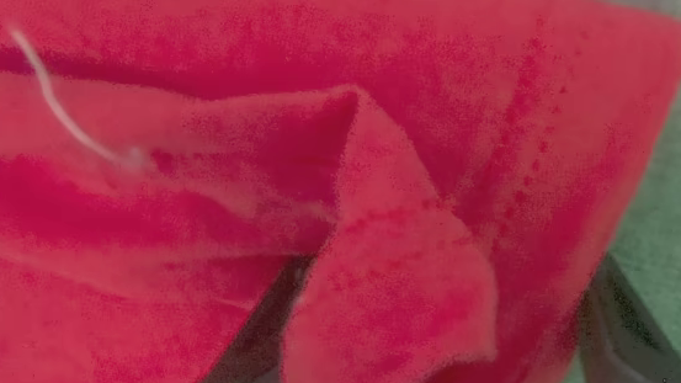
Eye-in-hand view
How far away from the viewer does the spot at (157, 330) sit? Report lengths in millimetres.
about 115 millimetres
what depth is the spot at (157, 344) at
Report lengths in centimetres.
about 12 centimetres
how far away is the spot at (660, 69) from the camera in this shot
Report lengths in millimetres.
about 73 millimetres
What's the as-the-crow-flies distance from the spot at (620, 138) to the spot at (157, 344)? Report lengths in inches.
about 3 inches
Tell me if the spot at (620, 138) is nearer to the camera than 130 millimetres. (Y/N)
Y
